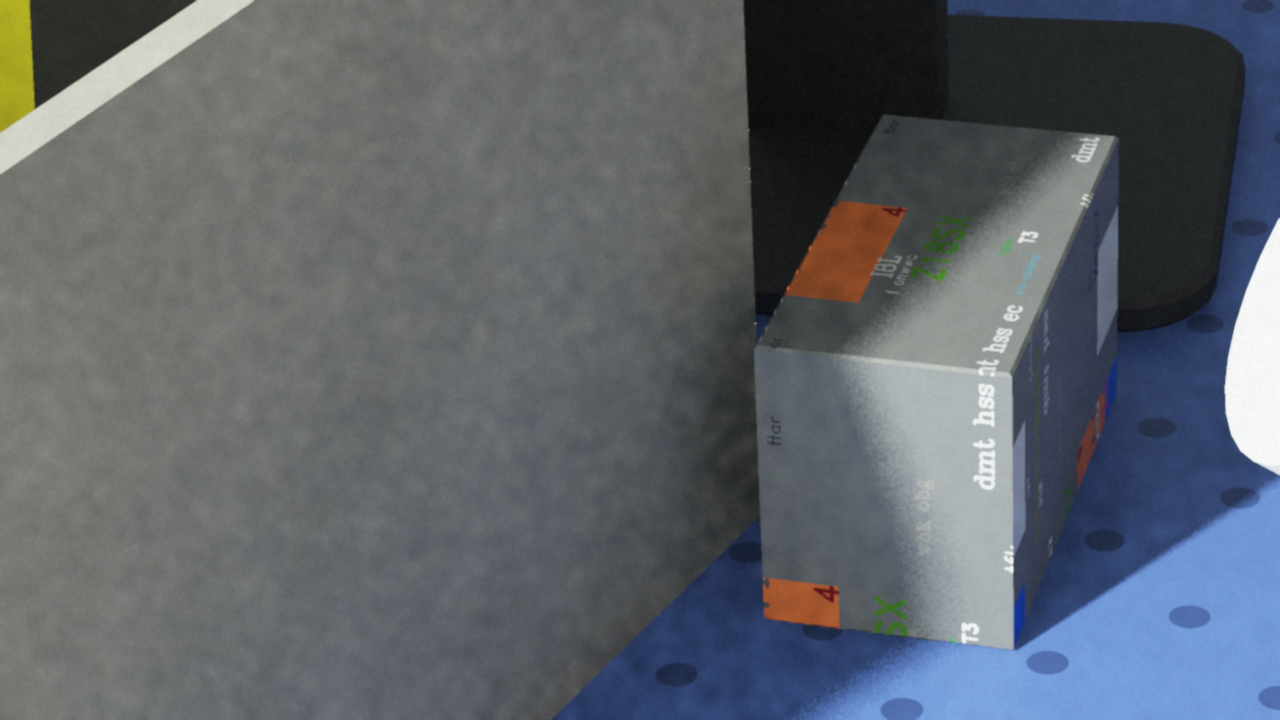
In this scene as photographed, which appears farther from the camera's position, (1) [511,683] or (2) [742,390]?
(2) [742,390]

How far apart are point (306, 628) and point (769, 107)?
370mm

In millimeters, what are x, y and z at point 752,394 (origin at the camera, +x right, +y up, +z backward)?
(27, -8, -1069)

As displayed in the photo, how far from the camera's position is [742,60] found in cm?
102.5

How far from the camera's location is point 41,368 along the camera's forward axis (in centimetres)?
81.0

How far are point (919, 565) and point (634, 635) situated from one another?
0.232 ft

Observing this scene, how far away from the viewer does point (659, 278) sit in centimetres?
101.3

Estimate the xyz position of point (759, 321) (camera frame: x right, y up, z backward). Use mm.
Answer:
(32, 10, -1171)

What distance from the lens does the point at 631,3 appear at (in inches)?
38.29

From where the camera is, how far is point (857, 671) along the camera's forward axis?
1.027 metres

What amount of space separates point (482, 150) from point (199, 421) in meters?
0.105

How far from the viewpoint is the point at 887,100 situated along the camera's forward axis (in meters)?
1.235

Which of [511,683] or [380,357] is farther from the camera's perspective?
[511,683]

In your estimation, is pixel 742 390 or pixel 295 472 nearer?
pixel 295 472

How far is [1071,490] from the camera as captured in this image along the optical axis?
1081 mm

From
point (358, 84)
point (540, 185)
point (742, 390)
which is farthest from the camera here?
point (742, 390)

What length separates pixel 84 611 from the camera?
840 millimetres

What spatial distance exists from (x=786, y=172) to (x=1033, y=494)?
21.3 centimetres

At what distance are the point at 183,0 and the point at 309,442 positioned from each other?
23.1 centimetres

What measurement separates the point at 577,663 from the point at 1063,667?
0.371 ft

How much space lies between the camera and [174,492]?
0.858 metres

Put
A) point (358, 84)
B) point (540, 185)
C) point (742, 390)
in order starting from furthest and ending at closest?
point (742, 390) → point (540, 185) → point (358, 84)

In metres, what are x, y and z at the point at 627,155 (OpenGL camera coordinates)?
(-0.003, 0.046, -0.987)
